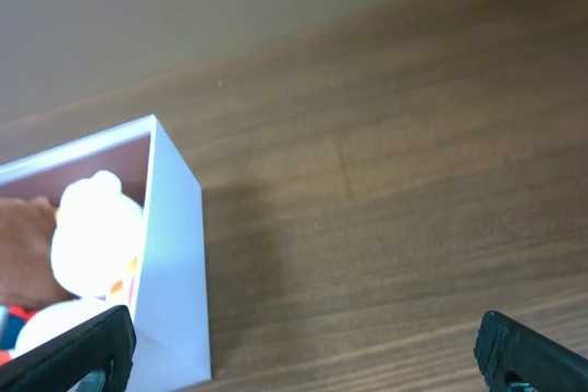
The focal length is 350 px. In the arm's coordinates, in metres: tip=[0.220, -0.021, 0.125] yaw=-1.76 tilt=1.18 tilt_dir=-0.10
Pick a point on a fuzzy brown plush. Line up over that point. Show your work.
Fuzzy brown plush: pixel (11, 223)
Going straight down, the gripper lands: below the picture
Gap right in the picture ≈ -0.253 m
Gap up in the picture ≈ 0.126 m
Picture right, in the arm's axes = (cos(yaw), sin(yaw)) = (cos(-1.76), sin(-1.76)) = (-0.188, -0.982)
Picture up, in the arm's axes = (-sin(yaw), cos(yaw)) = (0.982, -0.188)
Move = gap right · picture right + gap up · picture up = -0.253 · (-0.188, -0.982) + 0.126 · (0.982, -0.188) = (0.171, 0.225) m
Goal = tip + move = (0.220, -0.021) + (0.171, 0.225) = (0.391, 0.204) m
Length of the move = √(0.171² + 0.225²) = 0.283 m
Already lined up (within 0.02 m)? 0.283 ≥ 0.02, so no
